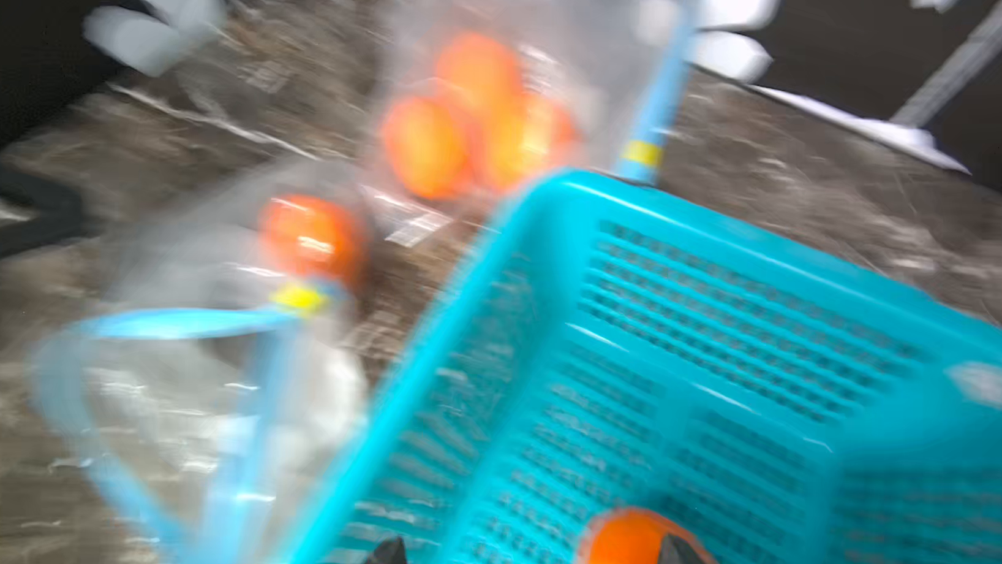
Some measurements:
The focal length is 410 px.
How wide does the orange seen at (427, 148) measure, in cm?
approximately 7cm
